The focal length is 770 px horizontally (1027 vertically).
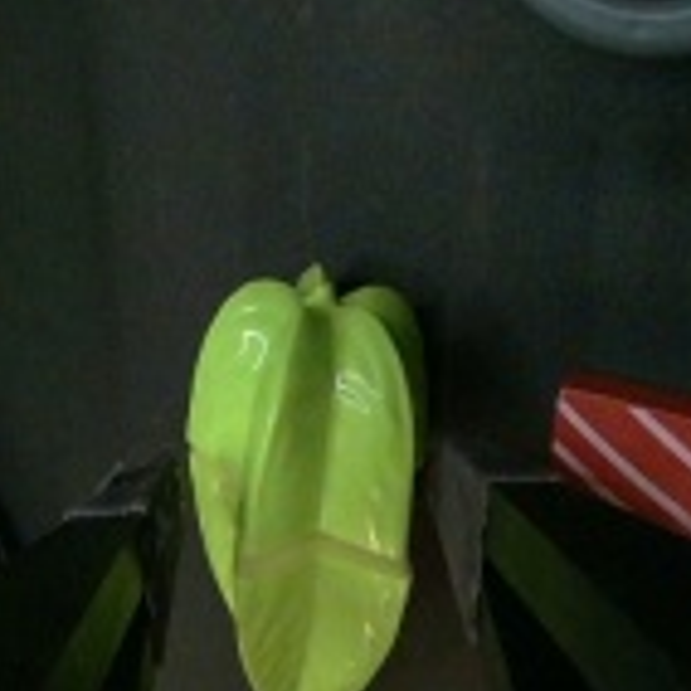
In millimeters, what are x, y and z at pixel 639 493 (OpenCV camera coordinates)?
(50, 19, 136)

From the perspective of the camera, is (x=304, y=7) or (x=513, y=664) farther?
(x=304, y=7)

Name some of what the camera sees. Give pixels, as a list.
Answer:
- starfruit (309,489)

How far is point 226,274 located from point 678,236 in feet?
0.311

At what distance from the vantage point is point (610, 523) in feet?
0.342

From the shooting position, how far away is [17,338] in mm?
220

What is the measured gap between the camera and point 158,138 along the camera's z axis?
0.182m

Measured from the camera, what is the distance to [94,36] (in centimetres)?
18.5

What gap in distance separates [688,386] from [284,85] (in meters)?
0.089

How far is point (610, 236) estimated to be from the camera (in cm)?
13.8

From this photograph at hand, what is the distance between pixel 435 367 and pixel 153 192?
0.077 metres

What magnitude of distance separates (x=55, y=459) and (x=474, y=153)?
0.143 meters

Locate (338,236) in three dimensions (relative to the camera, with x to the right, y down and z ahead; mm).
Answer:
(-2, -17, 163)

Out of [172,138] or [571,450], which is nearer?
[571,450]

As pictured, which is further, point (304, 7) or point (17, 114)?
point (17, 114)

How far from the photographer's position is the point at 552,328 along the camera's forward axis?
5.72 inches

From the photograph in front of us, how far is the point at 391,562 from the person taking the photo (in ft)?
0.458

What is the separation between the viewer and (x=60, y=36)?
0.626 ft
